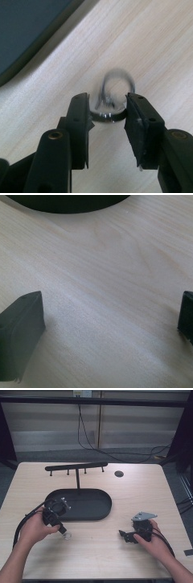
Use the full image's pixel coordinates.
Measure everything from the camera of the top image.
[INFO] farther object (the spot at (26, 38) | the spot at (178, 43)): The spot at (178, 43)
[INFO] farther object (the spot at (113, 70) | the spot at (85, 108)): The spot at (113, 70)
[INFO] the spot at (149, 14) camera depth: 14.7cm
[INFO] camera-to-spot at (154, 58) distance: 15.1cm
